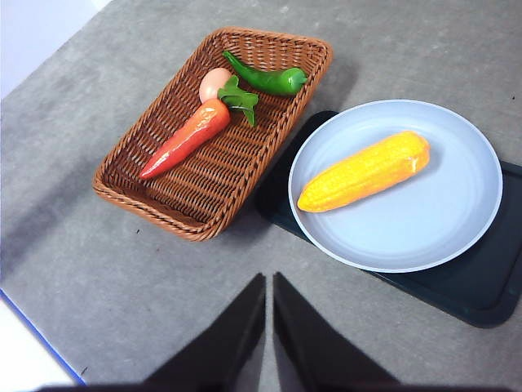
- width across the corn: 4 cm
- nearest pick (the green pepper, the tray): the tray
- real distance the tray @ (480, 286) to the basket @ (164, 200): 35 cm
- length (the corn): 14 cm
